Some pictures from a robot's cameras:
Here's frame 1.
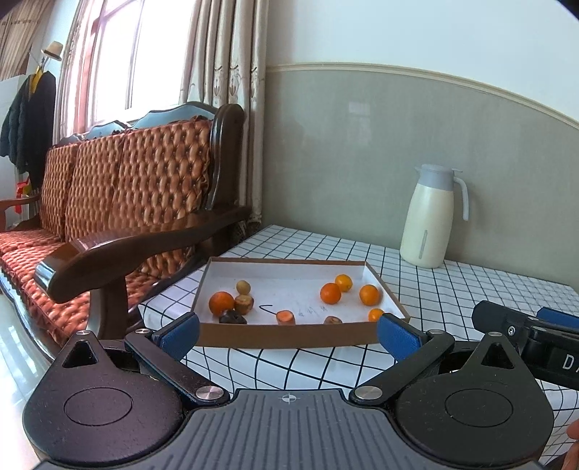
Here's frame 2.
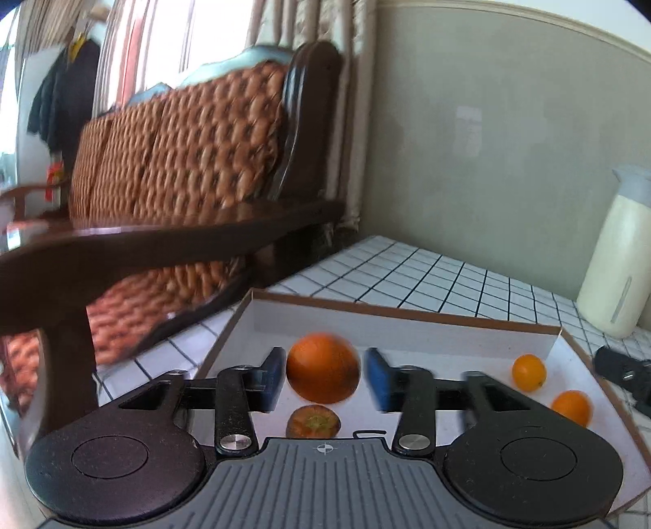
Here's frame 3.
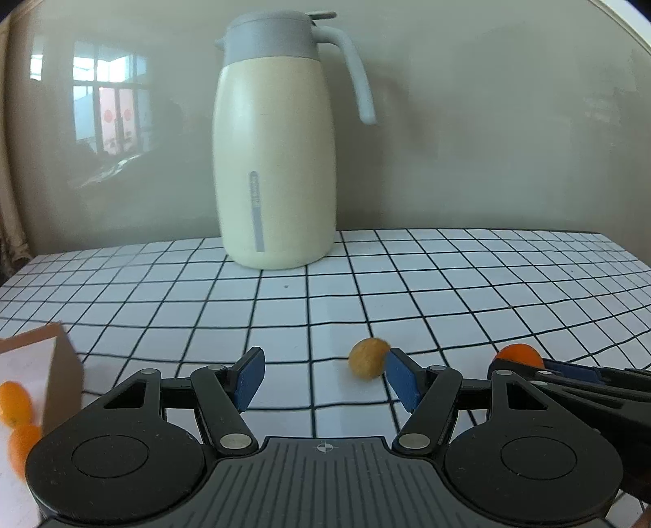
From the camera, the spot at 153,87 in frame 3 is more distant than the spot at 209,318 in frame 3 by 7.1 cm.
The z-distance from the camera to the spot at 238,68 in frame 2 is 55.4 cm.
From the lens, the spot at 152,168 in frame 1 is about 81.1 cm away.
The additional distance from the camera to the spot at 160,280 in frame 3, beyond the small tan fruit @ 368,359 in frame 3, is 12.2 cm.
